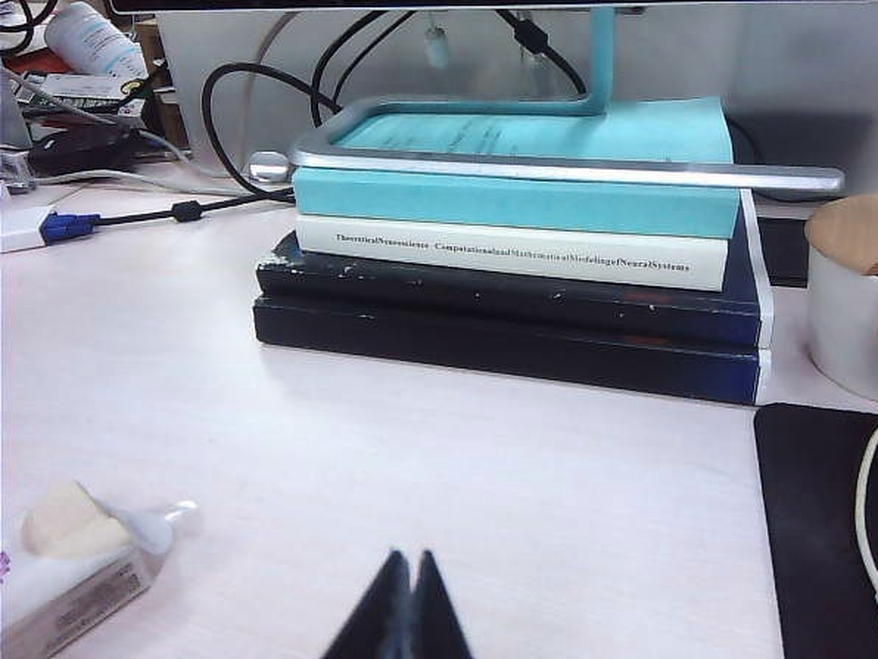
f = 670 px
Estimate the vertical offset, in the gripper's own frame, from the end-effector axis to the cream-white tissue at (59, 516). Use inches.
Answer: 4.9in down.
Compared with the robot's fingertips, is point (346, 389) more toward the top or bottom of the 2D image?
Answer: Top.
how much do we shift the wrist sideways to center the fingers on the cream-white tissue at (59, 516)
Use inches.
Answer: 6.2in to the left.
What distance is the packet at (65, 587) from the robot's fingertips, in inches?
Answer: 8.2in.
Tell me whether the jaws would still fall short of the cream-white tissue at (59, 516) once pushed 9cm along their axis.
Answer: Yes.
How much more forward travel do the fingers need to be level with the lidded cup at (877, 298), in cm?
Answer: 20.6cm.
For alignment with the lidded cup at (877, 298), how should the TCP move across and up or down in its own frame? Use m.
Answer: 0.187m to the right / 0.078m down.
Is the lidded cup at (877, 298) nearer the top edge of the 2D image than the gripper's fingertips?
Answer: Yes.
